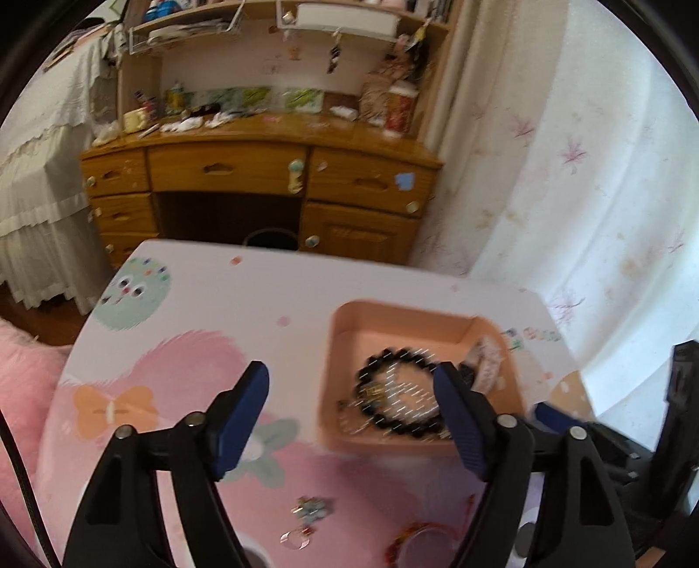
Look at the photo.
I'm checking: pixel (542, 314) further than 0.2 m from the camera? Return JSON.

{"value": true}

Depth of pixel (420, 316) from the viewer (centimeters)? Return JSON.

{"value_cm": 25.1}

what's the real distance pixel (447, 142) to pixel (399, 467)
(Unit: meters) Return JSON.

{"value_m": 0.754}

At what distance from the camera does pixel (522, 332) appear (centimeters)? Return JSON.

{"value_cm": 31.9}

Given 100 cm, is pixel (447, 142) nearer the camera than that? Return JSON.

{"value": true}

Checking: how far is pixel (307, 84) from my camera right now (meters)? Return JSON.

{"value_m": 0.842}

